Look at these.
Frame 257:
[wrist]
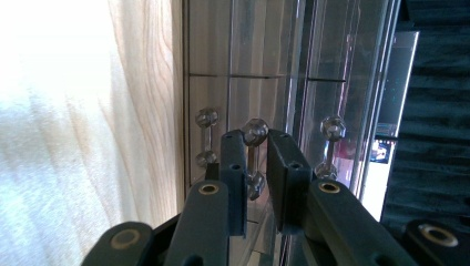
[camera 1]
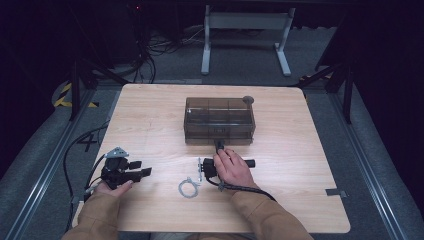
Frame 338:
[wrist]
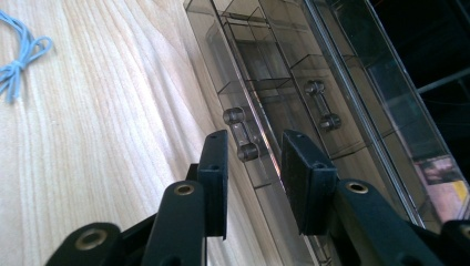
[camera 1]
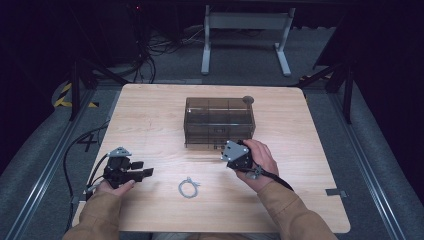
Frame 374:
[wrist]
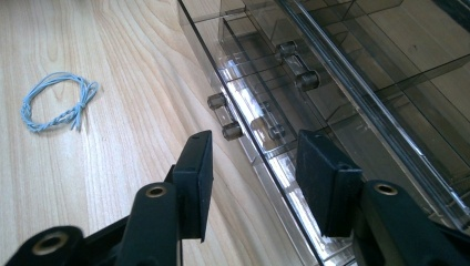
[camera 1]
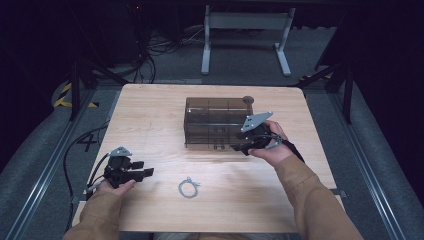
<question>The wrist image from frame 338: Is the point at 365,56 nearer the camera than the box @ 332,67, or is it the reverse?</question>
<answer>The box @ 332,67</answer>
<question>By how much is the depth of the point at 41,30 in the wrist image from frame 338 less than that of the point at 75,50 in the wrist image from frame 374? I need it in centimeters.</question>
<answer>8.3 centimeters</answer>
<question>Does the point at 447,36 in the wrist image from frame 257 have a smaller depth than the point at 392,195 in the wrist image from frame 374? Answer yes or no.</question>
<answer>No</answer>
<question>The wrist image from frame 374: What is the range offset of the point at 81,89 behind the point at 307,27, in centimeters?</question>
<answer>8.2 centimeters</answer>
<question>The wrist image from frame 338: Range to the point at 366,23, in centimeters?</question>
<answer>24.6 centimeters</answer>
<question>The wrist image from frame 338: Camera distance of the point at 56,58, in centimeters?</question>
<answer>16.0 centimeters</answer>
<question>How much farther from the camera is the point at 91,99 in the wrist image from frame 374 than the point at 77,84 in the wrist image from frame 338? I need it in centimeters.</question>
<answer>6.1 centimeters</answer>
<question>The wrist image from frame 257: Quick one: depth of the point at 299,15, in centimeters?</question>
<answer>11.7 centimeters</answer>
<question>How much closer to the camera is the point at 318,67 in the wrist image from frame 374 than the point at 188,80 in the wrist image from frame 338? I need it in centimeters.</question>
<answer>7.6 centimeters</answer>
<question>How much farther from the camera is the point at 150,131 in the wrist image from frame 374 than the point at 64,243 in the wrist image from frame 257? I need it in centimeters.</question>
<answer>12.9 centimeters</answer>
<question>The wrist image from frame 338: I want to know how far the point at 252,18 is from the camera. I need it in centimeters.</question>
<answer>20.8 centimeters</answer>
